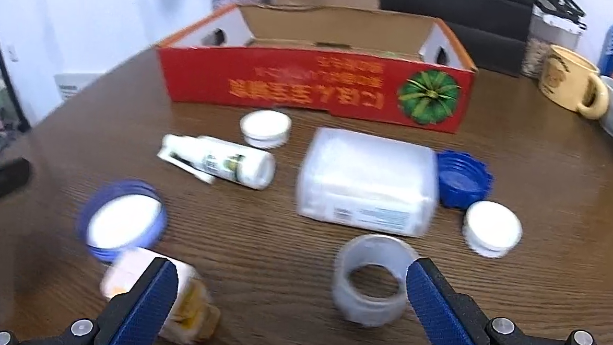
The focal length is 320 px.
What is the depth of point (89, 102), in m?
0.381
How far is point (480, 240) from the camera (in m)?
0.175
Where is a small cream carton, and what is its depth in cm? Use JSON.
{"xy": [188, 302], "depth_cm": 13.6}
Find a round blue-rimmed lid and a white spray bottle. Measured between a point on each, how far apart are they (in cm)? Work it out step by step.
Round blue-rimmed lid: at (123, 219), depth ≈ 21.3 cm
White spray bottle: at (220, 161), depth ≈ 22.9 cm
Difference across the image ≈ 8.4 cm
Depth difference = 22.9 − 21.3 = 1.6 cm
Straight-line distance = √(difference across the image² + depth difference²) = √(8.4² + 1.6²) = 8.6 cm
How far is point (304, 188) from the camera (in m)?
0.192
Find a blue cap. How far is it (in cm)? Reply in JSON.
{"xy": [462, 180], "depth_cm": 22.9}
